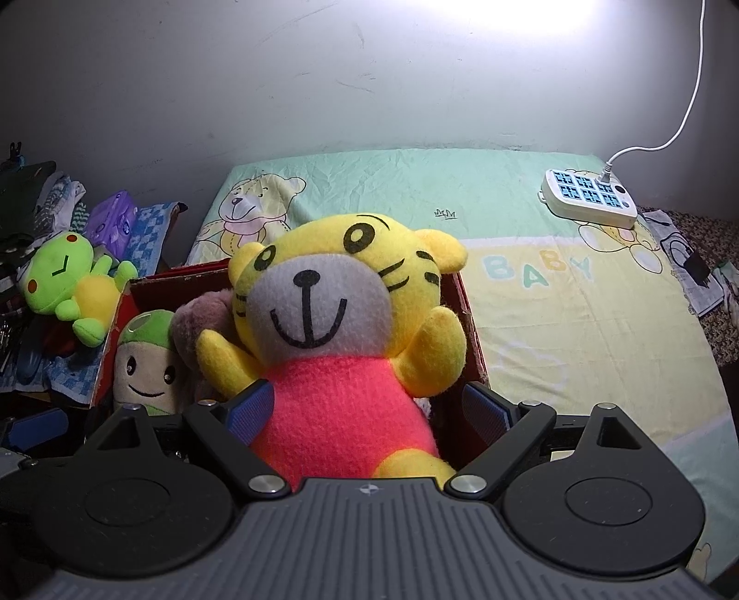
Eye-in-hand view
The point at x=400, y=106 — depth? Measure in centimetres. About 53.3 cm from the camera.
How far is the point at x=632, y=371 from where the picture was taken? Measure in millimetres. Around 314 mm.
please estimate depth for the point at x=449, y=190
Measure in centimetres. Estimated at 51.3 cm.
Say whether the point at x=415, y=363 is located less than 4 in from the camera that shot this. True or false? false
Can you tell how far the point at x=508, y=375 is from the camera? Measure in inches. About 13.0 in.
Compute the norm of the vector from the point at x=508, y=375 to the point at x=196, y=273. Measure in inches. It comes to 12.3 in.
